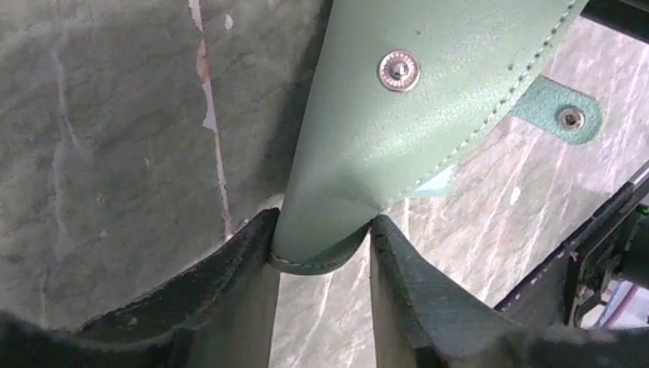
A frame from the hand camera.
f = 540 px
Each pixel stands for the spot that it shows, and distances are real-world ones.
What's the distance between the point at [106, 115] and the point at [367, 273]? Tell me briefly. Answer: Approximately 124 millimeters.
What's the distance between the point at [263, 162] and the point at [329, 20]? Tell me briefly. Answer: Approximately 44 millimeters.
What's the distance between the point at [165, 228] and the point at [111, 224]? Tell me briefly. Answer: Approximately 15 millimeters.
